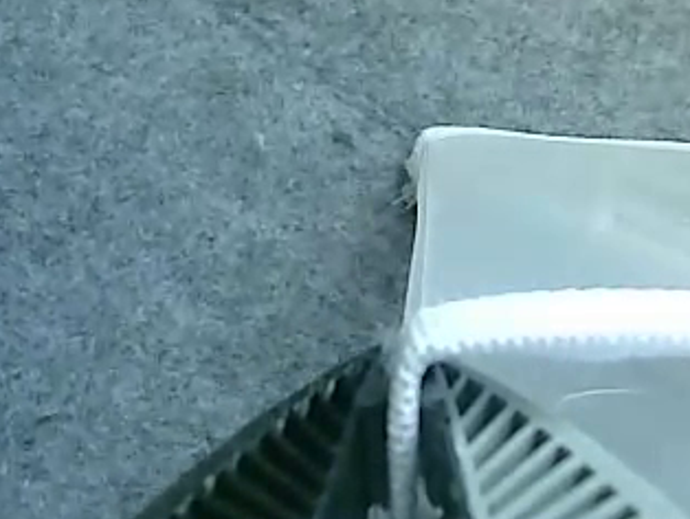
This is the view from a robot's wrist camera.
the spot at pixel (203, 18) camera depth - 318 millimeters
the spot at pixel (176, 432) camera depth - 289 millimeters
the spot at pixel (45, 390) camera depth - 293 millimeters
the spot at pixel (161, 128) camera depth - 310 millimeters
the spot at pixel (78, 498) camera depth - 286 millimeters
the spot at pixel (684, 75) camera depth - 310 millimeters
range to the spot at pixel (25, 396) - 293 millimeters
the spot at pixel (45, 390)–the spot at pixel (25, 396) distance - 6 millimeters
